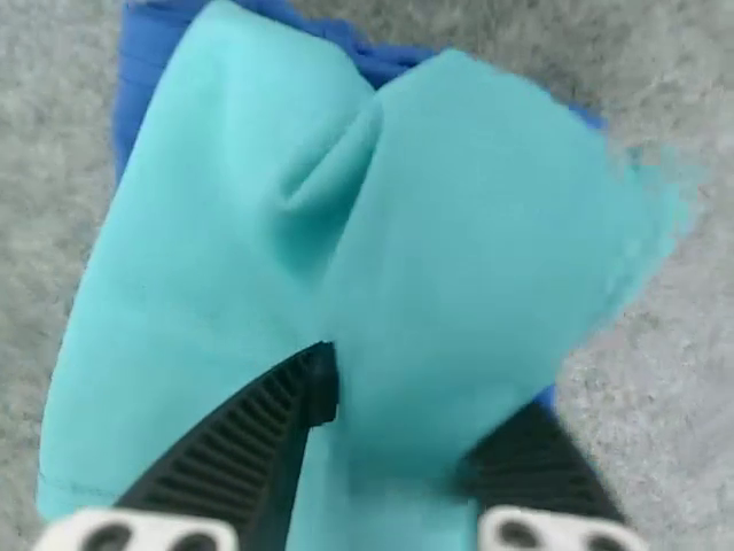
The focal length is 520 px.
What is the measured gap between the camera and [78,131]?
0.161 m

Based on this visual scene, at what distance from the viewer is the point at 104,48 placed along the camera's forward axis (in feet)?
0.512

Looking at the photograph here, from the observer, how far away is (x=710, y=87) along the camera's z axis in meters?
0.173

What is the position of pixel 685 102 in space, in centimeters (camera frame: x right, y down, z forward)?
(10.8, -5.6, 17.4)

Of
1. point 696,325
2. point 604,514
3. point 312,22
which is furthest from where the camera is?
point 696,325

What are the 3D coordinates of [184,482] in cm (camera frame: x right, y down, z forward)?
(-2.9, 3.4, 8.4)

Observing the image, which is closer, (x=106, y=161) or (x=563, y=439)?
(x=563, y=439)

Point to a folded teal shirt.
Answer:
(345, 230)

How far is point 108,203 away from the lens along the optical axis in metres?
0.167

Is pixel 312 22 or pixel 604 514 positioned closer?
pixel 604 514

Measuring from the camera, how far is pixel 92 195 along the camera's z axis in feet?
0.546

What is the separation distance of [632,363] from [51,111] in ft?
0.720

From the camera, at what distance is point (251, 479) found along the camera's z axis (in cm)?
8.8

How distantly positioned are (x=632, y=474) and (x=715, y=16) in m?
0.171

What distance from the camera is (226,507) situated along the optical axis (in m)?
0.082

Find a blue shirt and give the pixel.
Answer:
(150, 35)

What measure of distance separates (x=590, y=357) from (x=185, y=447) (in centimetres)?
16.0

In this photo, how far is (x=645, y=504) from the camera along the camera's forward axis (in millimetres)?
217

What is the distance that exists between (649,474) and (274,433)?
184 millimetres
